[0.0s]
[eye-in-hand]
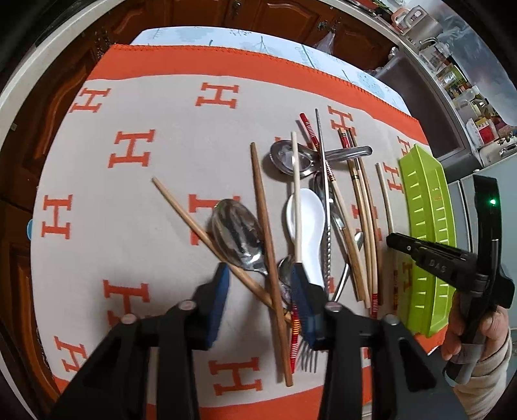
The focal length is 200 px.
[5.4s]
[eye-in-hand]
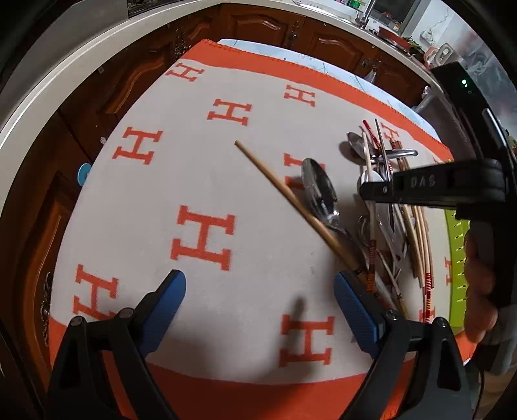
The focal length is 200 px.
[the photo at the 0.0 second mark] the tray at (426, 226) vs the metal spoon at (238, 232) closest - The metal spoon
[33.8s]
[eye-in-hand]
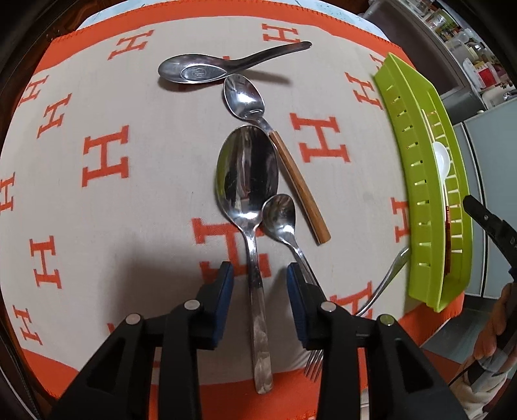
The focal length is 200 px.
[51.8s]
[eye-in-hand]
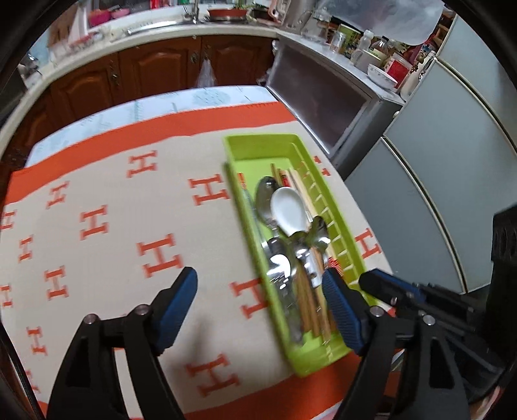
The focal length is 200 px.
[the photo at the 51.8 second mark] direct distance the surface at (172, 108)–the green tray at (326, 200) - 13.9 inches
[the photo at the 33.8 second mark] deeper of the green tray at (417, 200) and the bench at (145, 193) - The green tray
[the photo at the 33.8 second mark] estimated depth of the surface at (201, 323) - 2.7 inches
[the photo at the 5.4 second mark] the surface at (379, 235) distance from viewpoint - 7.1 inches
